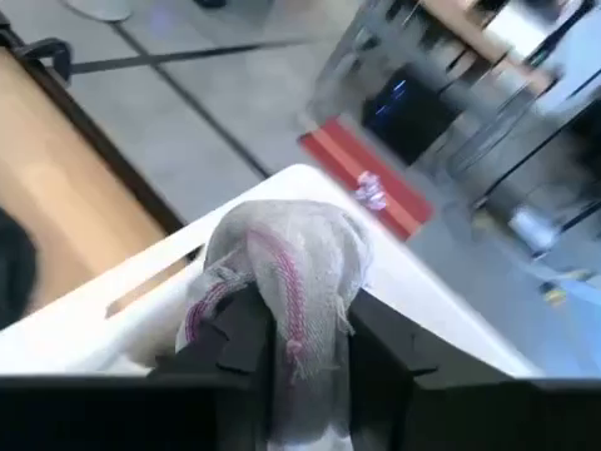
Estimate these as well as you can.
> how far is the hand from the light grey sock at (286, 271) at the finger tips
about 2.9 centimeters
